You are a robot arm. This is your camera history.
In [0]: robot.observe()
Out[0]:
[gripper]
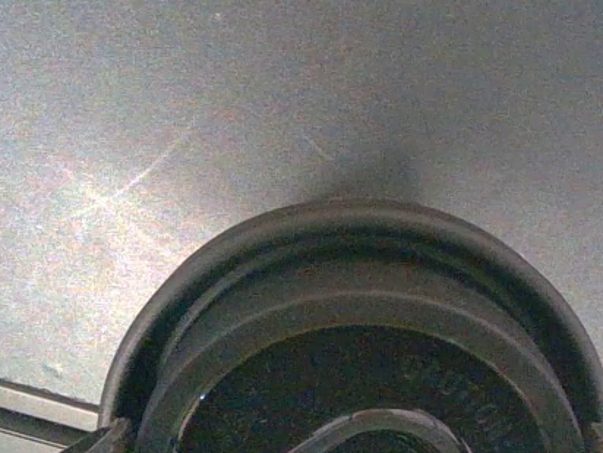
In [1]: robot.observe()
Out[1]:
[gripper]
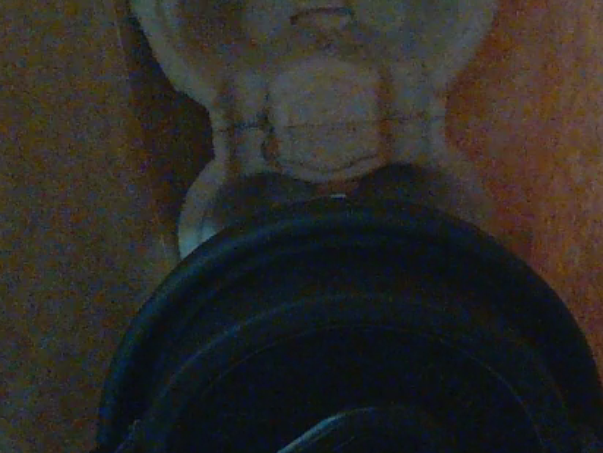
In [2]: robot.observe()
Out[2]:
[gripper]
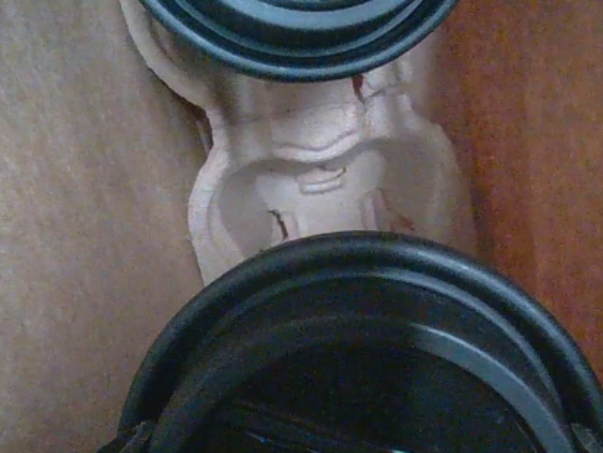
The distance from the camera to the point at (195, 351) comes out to 0.100 metres.
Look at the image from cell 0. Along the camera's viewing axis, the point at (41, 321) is 0.211 metres out.
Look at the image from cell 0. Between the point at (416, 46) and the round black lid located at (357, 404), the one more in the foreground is the round black lid located at (357, 404).
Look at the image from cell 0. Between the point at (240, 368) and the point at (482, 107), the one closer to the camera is the point at (240, 368).
